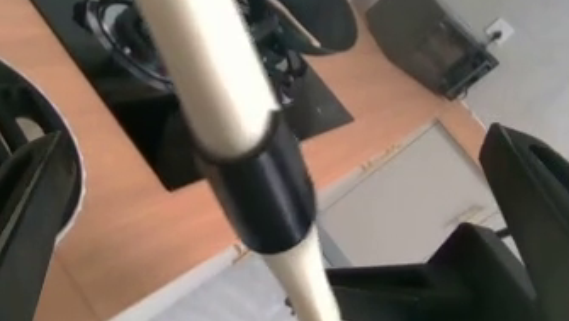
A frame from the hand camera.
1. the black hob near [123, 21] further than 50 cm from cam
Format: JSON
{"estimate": true}
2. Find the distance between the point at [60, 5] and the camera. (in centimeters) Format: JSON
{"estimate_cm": 75.2}
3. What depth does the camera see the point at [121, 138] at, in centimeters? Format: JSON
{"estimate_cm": 67.4}
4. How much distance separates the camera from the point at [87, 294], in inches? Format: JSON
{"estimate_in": 19.5}
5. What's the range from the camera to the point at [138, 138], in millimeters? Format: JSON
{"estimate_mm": 702}
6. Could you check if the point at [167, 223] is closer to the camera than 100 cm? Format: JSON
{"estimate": true}
